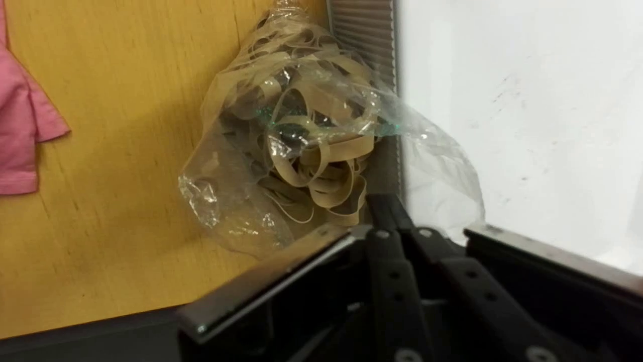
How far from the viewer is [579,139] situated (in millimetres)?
312

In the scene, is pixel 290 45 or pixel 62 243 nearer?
pixel 290 45

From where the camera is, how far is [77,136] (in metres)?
0.383

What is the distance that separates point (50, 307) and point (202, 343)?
50.4 centimetres

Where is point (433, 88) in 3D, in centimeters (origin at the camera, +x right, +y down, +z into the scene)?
(8.0, -6.5, 26.0)

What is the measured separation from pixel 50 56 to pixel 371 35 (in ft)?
0.994

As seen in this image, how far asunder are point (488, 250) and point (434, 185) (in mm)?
172

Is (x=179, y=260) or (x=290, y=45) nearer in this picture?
(x=290, y=45)

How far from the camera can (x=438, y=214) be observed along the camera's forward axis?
299 millimetres

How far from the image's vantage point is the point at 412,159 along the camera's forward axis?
0.279 m

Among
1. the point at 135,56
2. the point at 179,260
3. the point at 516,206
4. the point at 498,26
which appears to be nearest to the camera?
the point at 498,26

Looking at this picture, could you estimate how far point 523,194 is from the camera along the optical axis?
324 millimetres

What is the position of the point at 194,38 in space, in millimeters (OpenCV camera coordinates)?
(-125, -141, 366)

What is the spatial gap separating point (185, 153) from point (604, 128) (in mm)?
403

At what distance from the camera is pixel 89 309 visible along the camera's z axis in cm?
47.1

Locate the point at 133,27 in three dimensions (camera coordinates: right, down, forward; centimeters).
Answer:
(-17.9, -14.7, 35.3)

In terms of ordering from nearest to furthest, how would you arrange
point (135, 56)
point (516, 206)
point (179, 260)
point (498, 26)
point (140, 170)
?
point (498, 26) → point (516, 206) → point (135, 56) → point (140, 170) → point (179, 260)

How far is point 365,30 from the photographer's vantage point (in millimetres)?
286

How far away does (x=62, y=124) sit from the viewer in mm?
373

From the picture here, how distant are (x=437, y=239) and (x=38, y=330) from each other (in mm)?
556

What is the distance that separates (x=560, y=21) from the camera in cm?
26.4

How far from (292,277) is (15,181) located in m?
0.413

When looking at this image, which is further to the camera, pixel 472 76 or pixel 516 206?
pixel 516 206
